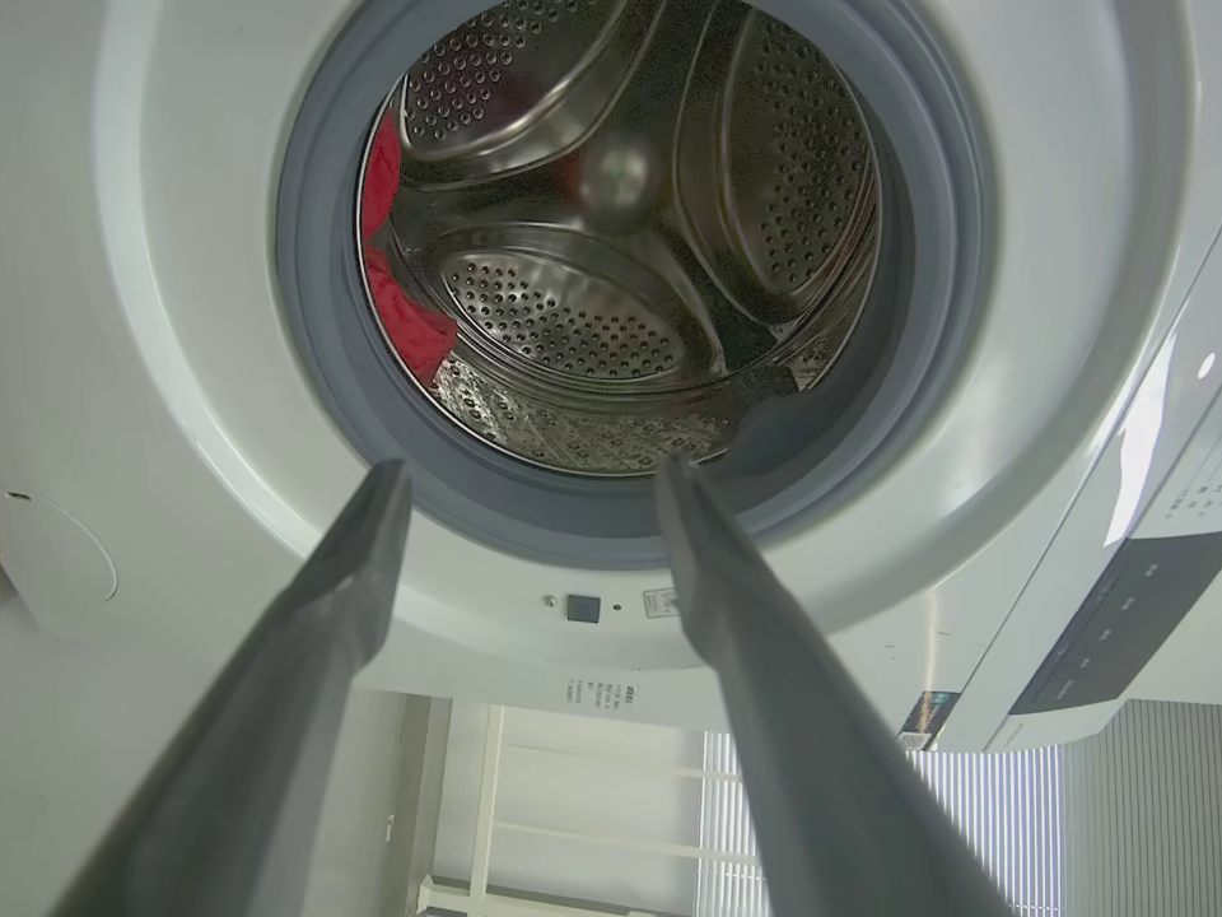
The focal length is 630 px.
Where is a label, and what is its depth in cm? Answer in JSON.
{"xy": [596, 696], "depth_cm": 45.1}
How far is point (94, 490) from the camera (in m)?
0.414
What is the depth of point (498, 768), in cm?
217.5
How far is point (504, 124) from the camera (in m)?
0.632
